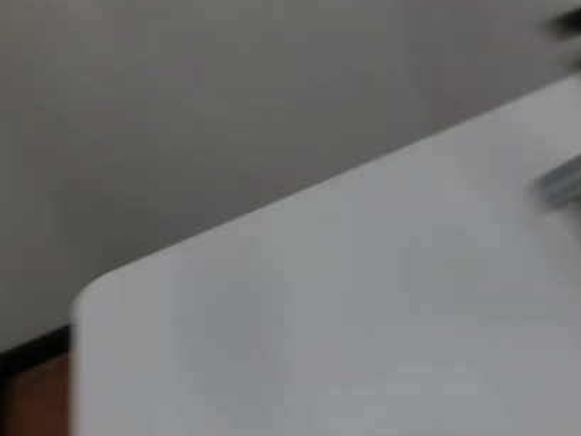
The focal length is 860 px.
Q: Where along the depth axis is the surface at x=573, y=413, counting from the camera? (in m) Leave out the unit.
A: 0.452
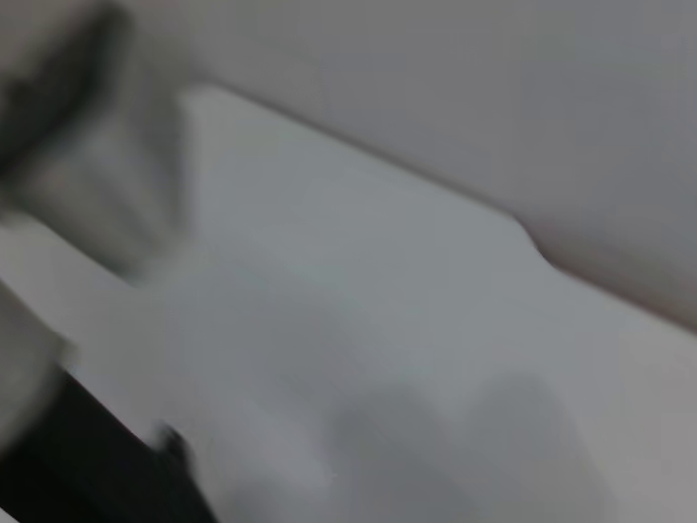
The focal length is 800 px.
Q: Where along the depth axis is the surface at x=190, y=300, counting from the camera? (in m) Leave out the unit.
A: 0.619
